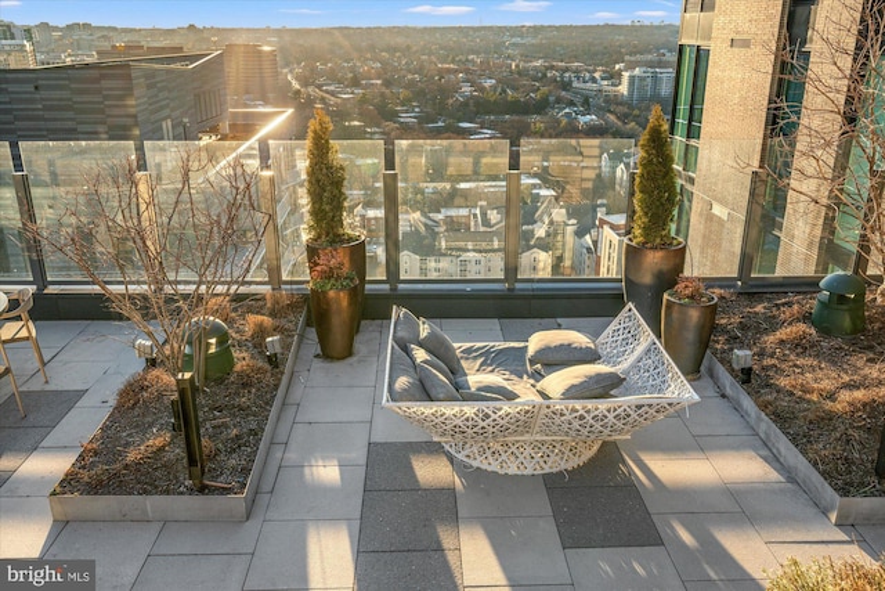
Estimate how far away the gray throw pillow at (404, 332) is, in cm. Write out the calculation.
Edges: (407, 309), (406, 351)
Physical size: about 29.0 cm
Size in pixels = sqrt((407 - 406)^2 + (351 - 309)^2) = 42 px
Focal length: about 710 px
Depth = focal length * physical size / size in pixels = 710 * 29.0 / 42 = 490.2 cm
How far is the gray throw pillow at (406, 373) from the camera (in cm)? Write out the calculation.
Edges: (393, 346), (419, 401)
Physical size: about 36.3 cm
Size in pixels = sqrt((419 - 393)^2 + (401 - 346)^2) = 61 px
Depth = focal length * physical size / size in pixels = 710 * 36.3 / 61 = 422.5 cm
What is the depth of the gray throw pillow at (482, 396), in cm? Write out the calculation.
Edges: (460, 396), (506, 400)
Physical size: about 27.3 cm
Size in pixels = sqrt((506 - 460)^2 + (400 - 396)^2) = 46 px
Depth = focal length * physical size / size in pixels = 710 * 27.3 / 46 = 421.4 cm
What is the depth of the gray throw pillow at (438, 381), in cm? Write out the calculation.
Edges: (416, 364), (450, 401)
Physical size: about 29.8 cm
Size in pixels = sqrt((450 - 416)^2 + (401 - 364)^2) = 50 px
Depth = focal length * physical size / size in pixels = 710 * 29.8 / 50 = 423.2 cm
